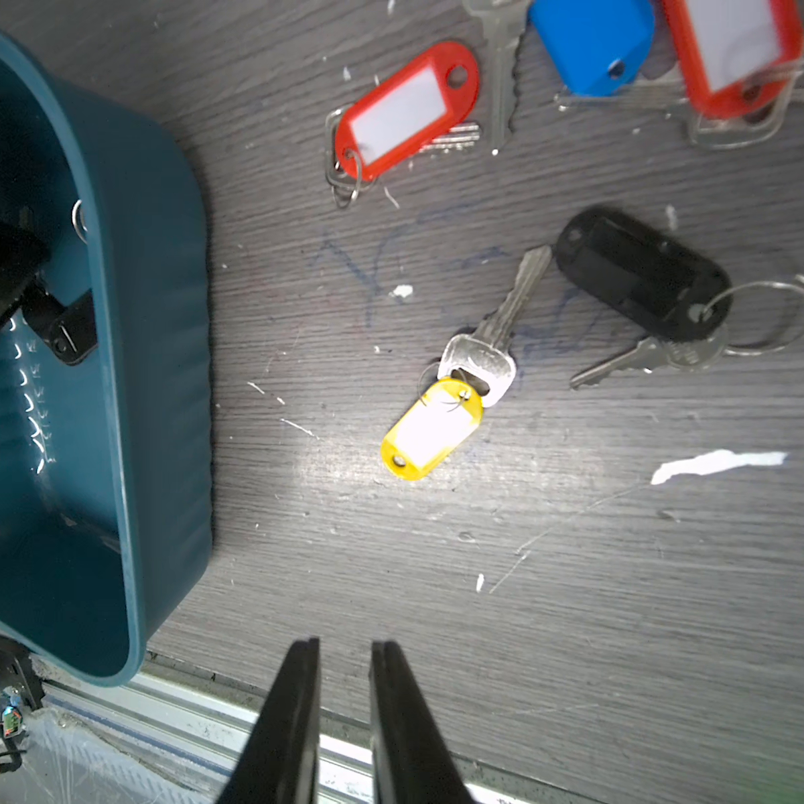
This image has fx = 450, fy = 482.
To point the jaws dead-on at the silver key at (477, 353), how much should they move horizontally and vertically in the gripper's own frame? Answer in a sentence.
The gripper should go 1.6 in to the right and 1.2 in up.
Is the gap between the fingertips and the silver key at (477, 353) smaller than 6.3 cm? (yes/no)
No
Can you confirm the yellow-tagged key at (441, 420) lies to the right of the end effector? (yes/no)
Yes
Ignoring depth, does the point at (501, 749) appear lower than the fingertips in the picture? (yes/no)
Yes.
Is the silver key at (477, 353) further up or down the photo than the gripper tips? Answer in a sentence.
In the photo, the silver key at (477, 353) appears further up.
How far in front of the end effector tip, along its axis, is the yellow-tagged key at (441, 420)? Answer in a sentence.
Moving straight along its axis, the tool tip reaches the level of the yellow-tagged key at (441, 420) after 3.4 in.
